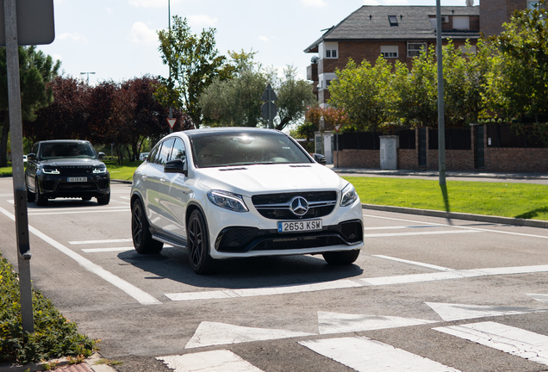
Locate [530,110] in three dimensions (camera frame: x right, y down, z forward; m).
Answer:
(10.99, -3.23, 30.91)

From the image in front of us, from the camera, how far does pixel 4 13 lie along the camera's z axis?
16.4ft

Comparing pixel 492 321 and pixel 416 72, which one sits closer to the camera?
pixel 492 321

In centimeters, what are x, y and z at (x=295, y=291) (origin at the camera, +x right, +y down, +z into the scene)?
(22, 104, 707)

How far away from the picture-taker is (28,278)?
492 cm

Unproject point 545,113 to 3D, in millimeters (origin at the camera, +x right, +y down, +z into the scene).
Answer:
(11808, -3162, 31312)

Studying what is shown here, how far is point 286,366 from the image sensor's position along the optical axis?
453cm

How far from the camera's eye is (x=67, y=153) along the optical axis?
20250 mm

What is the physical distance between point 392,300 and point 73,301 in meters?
2.96

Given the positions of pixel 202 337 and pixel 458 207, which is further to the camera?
pixel 458 207

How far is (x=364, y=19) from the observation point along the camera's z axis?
70.2 metres

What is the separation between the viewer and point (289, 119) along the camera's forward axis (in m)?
58.4

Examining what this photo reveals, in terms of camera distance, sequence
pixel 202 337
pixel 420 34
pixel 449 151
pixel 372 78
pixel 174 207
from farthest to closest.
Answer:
pixel 420 34, pixel 372 78, pixel 449 151, pixel 174 207, pixel 202 337

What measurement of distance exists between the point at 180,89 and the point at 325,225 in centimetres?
3310

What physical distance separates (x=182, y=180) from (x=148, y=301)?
2.27 metres

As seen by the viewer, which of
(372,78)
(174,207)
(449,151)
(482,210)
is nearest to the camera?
(174,207)

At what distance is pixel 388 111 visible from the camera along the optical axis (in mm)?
41938

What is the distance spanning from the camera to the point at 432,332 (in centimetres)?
530

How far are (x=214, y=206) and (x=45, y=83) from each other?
5203 cm

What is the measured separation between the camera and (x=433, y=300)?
6.49 metres

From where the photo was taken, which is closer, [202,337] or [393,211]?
[202,337]

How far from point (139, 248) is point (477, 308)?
5.40 metres

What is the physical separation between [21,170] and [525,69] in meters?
28.5
